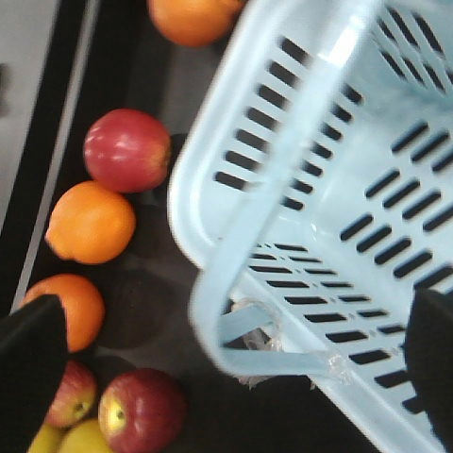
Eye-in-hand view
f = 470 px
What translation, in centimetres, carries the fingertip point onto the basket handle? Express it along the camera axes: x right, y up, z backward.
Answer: (3.6, 9.1, -3.6)
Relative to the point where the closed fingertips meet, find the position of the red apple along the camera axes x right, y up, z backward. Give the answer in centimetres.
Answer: (-11.4, 9.2, -35.9)
